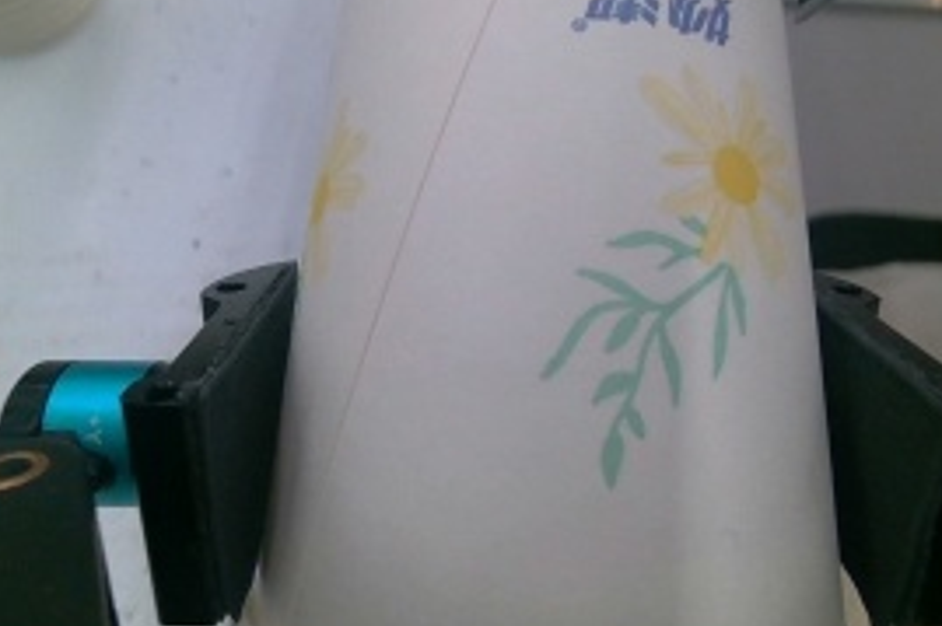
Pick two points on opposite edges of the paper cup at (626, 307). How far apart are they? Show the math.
Real span ≈ 5.5 cm
Endpoints: (299, 307), (810, 307)
Span in the image = 810 − 299 = 511 px
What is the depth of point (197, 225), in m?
0.277
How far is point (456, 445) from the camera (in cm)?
7.0
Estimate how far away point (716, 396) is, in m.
0.072
